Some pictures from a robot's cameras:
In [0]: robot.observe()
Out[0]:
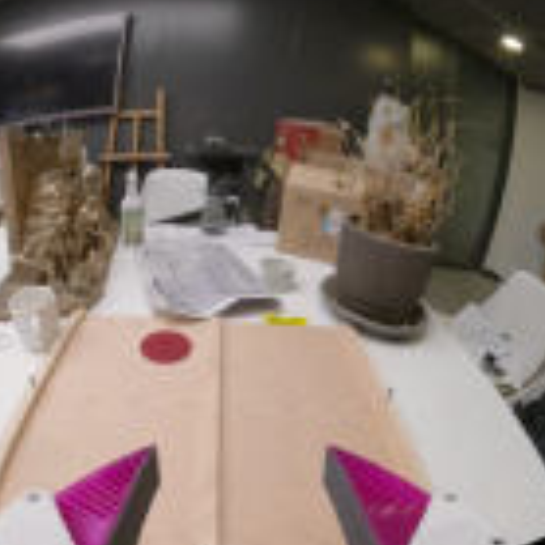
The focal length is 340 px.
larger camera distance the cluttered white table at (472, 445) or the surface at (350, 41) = The surface at (350, 41).
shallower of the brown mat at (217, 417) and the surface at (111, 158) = The brown mat at (217, 417).
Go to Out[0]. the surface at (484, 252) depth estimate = 3.596m.
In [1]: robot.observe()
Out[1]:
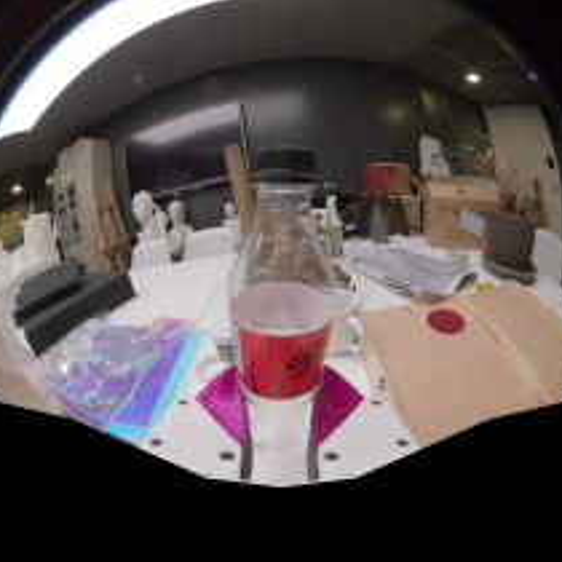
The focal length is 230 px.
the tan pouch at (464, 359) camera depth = 0.274m.
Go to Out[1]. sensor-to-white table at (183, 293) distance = 0.725m.
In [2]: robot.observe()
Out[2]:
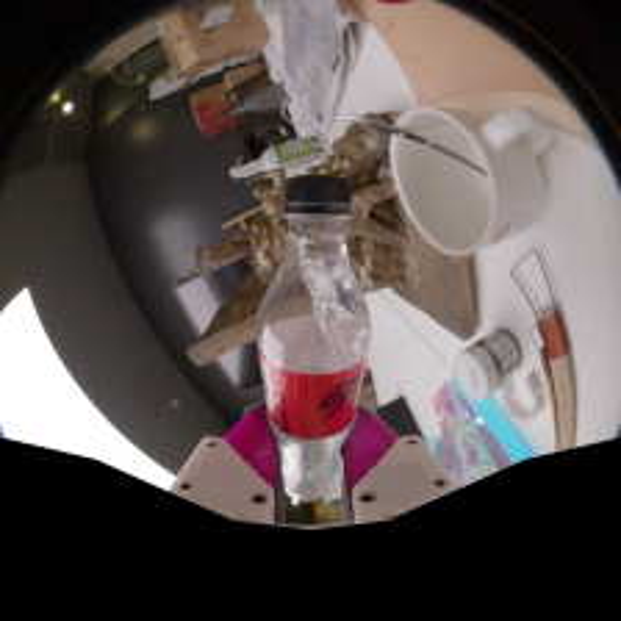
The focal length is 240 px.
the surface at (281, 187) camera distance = 0.333m.
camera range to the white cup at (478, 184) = 0.122m.
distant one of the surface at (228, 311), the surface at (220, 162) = The surface at (220, 162).
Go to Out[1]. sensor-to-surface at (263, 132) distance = 2.029m.
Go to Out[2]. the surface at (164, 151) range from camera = 1.545m.
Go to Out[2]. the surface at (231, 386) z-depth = 2.744m.
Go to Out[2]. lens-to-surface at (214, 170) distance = 1.757m.
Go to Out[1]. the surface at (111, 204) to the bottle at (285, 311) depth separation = 1.948m.
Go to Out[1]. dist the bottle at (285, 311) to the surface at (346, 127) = 2.600m.
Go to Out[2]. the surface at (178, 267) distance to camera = 2.069m.
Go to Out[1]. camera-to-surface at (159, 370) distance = 0.327m.
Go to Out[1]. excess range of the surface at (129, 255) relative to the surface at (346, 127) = 0.392m.
